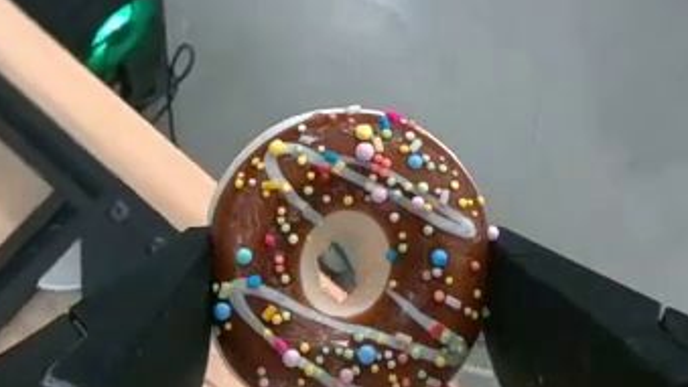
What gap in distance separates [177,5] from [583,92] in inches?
31.45

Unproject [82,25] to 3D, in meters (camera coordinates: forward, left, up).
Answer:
(0.679, 0.282, 0.181)

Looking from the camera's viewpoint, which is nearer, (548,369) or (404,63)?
(548,369)

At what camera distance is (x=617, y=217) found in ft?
4.238

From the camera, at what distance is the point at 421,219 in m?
0.099

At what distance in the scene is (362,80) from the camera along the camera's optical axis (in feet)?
4.024

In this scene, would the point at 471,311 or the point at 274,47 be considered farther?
the point at 274,47

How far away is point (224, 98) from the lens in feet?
3.830

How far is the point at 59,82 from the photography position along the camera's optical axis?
27.1cm

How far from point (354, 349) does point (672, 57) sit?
1.466 m

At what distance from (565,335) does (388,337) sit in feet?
0.088

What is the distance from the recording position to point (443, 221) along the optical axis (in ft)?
0.326

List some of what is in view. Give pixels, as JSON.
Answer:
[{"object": "brown donut", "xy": [350, 268]}]

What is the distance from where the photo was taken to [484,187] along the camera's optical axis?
4.082ft

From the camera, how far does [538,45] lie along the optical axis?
4.302 feet

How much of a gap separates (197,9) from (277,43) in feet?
0.522

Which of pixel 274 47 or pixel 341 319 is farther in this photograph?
pixel 274 47

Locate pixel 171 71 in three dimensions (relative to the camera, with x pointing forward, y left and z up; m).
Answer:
(1.058, 0.285, 0.201)
